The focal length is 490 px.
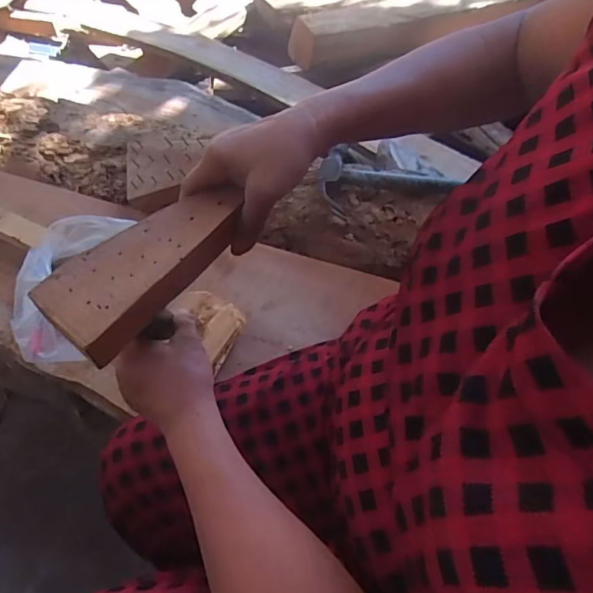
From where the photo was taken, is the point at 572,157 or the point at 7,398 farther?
the point at 7,398

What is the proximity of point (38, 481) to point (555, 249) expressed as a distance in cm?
92.2

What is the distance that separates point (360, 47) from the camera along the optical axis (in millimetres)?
1143

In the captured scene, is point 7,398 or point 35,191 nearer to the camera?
point 35,191

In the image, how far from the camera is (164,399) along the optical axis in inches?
15.58

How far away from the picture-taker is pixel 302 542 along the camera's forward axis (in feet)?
1.04

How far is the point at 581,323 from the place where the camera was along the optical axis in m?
0.20

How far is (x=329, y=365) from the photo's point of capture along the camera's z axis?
0.48 meters

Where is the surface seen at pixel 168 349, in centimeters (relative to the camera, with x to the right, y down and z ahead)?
(-10.9, 4.3, 41.4)

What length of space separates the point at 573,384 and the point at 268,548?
0.673ft

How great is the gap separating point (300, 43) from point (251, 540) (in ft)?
3.52

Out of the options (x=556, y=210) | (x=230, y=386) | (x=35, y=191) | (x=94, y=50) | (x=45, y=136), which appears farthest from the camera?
(x=94, y=50)

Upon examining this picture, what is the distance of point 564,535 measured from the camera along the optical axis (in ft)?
0.56

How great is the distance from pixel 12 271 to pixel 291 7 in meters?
0.96

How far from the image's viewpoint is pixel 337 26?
1090mm

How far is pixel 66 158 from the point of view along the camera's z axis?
844 millimetres

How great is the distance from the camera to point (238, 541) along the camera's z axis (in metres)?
0.31

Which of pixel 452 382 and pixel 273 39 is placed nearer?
pixel 452 382

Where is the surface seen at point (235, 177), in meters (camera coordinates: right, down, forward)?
(-0.048, -0.092, 0.363)

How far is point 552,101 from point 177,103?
2.812 ft

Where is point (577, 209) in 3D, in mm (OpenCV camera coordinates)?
(116, -38, 215)

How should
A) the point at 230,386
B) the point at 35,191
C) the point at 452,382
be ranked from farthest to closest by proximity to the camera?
the point at 35,191 > the point at 230,386 > the point at 452,382

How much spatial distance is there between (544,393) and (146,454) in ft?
1.29
